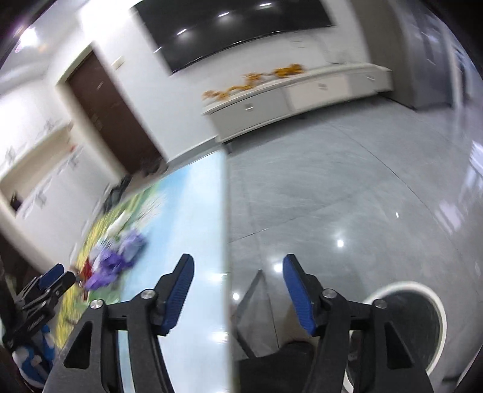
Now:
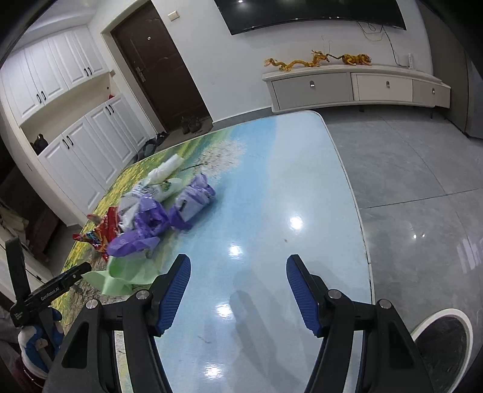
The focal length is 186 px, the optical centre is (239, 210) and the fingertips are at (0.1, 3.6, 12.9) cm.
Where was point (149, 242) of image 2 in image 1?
[110, 279]
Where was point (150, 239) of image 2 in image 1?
[110, 276]
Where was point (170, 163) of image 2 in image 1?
[120, 219]
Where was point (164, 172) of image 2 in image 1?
[115, 228]
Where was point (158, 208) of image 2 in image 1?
[113, 255]
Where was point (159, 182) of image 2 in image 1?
[113, 236]
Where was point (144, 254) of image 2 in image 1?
[110, 287]
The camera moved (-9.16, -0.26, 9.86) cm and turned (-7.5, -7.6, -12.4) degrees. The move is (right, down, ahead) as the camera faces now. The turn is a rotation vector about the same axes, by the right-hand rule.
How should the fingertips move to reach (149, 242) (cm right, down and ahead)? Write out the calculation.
Same point in image 1: (110, 279)
Lens distortion: too large to triangulate
Depth ≈ 19.1 cm
Right of the camera ≈ -10.2 cm
Down from the camera ≈ 3.7 cm
Offset = (right, down, depth) − fingertips = (-10.2, 3.7, 19.1) − (0.1, 3.6, 12.9) = (-10.3, 0.1, 6.2) cm
Would the fingertips close on that exact spot? no
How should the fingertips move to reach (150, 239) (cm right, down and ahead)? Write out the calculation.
Same point in image 1: (110, 276)
Lens distortion: too large to triangulate
Depth ≈ 19.4 cm
Right of the camera ≈ -10.2 cm
Down from the camera ≈ 3.4 cm
Offset = (right, down, depth) − fingertips = (-10.2, 3.4, 19.4) − (0.1, 3.6, 12.9) = (-10.3, -0.2, 6.5) cm
Would the fingertips close on that exact spot? no
